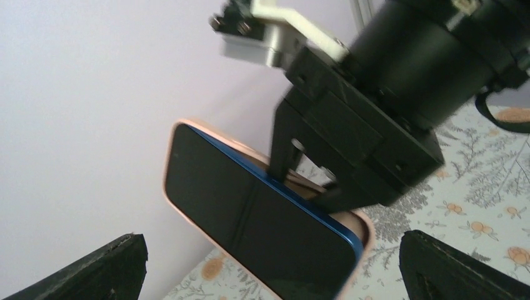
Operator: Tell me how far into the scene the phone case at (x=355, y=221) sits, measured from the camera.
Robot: 14.3 centimetres
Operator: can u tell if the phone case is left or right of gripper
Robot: right
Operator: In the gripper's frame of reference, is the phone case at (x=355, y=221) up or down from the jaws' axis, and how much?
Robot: down 2.4 centimetres
